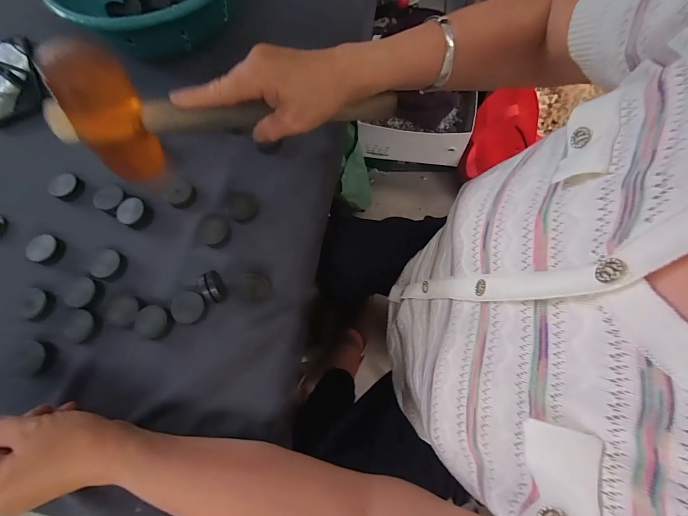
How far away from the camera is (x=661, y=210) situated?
13.8cm

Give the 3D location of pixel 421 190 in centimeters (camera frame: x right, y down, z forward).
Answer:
(23.3, -20.4, 96.5)

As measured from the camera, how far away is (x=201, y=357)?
1.038 ft

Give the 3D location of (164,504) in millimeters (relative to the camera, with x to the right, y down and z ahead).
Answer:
(-137, 188, 245)

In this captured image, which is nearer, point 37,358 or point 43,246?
point 37,358

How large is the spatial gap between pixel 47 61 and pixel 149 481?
317 mm

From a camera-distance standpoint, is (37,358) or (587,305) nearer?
(587,305)

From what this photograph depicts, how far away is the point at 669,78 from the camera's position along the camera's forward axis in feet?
0.534

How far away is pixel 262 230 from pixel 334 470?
0.249 metres

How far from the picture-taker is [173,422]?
0.299m

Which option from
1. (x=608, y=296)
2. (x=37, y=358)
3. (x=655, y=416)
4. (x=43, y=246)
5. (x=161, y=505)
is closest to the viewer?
(x=655, y=416)

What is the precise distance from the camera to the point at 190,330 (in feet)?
1.067

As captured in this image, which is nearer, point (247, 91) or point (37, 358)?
point (247, 91)

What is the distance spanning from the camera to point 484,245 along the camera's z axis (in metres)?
0.238

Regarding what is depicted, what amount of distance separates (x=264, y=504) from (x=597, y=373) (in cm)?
23.9

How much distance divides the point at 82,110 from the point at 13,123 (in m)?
0.323

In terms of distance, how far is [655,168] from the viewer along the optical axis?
146 mm

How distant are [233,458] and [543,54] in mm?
447

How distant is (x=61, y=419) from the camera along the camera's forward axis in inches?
10.23

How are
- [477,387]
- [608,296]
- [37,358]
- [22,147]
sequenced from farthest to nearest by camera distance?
[22,147] → [37,358] → [477,387] → [608,296]

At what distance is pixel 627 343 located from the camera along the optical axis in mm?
137

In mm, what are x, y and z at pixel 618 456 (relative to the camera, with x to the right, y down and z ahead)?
(113, 82, 132)

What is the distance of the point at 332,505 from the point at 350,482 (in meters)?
0.021
